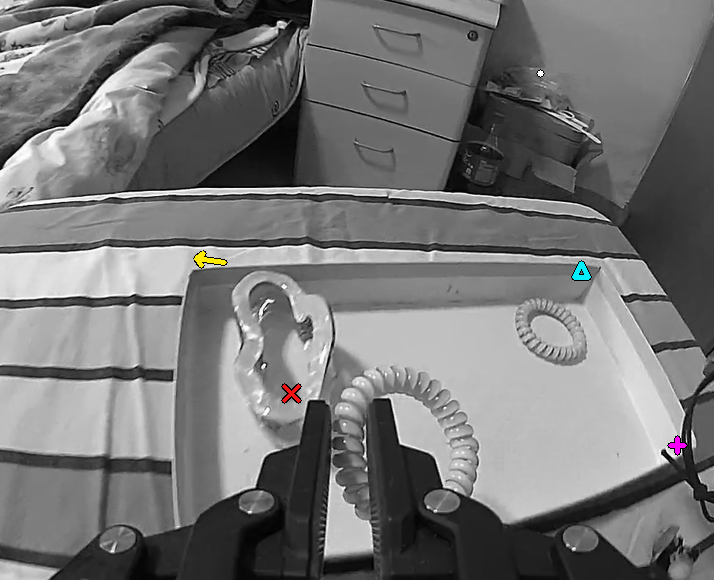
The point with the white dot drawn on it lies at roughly 1.107 meters from the camera.
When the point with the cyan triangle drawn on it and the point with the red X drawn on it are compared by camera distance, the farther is the point with the cyan triangle drawn on it.
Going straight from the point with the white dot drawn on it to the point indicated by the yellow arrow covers 1.197 meters.
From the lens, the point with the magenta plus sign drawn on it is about 0.215 meters away.
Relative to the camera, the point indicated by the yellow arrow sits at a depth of 0.280 meters.
